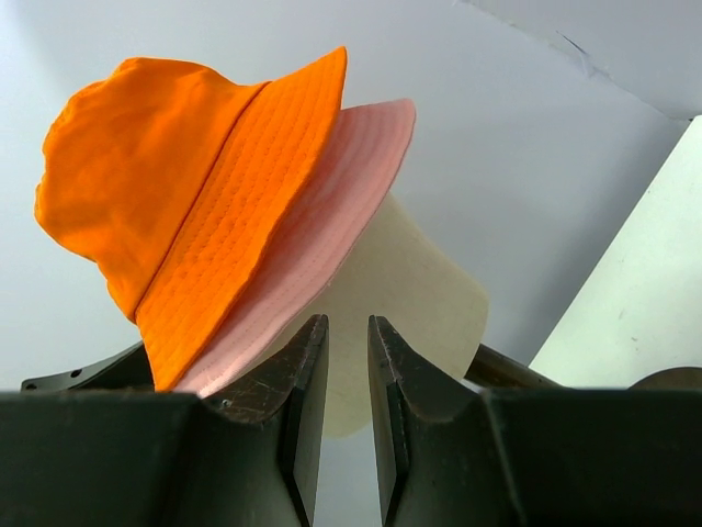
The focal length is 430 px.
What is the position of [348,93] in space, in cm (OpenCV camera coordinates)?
(-0.1, -22.4, 57.4)

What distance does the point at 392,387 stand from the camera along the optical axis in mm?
83

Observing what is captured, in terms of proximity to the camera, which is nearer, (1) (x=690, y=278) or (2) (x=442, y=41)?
(1) (x=690, y=278)

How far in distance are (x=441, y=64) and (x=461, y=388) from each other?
55.8 cm

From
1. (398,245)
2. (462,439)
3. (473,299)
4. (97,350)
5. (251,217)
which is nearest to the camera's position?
(462,439)

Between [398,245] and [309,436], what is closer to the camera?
[309,436]

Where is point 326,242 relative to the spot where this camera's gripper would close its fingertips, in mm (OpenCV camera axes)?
(-8, -29, 70)

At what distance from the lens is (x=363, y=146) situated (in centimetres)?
24.6

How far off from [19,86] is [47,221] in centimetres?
49.4

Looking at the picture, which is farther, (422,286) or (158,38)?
(158,38)

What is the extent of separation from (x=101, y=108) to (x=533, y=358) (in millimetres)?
620

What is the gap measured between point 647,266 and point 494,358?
11.37 inches

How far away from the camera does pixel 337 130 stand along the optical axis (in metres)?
0.253

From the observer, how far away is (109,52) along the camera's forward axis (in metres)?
0.575

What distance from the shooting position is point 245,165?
0.773 feet

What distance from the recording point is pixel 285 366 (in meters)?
0.095

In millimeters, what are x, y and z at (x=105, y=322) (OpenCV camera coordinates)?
(-381, 94, 672)

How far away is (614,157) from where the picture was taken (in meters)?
0.567

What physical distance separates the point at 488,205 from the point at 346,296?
0.411m

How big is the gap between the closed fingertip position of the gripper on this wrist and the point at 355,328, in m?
0.106

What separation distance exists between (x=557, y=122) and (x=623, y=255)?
0.622 ft

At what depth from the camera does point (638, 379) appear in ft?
1.306

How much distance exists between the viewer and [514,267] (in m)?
0.614

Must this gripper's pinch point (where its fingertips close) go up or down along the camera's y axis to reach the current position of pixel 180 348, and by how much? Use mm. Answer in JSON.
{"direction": "down", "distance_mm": 27}

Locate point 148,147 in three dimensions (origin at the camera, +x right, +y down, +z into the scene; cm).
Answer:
(-11.2, -6.4, 24.0)

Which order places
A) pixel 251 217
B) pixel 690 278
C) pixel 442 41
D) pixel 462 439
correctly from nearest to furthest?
pixel 462 439 → pixel 251 217 → pixel 690 278 → pixel 442 41

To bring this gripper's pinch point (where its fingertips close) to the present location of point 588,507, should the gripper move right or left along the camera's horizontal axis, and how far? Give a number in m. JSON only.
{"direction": "right", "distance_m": 0.019}
